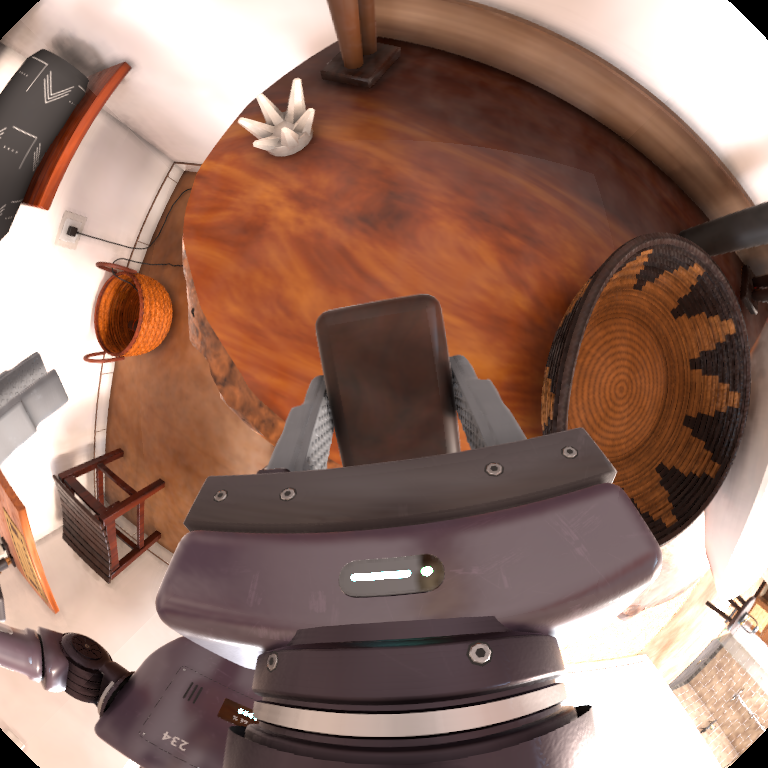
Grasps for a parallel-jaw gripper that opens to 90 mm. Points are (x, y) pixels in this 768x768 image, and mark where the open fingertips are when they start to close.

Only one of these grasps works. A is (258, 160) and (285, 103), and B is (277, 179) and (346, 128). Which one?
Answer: A

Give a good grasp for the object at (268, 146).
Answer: [[250, 143], [318, 101]]

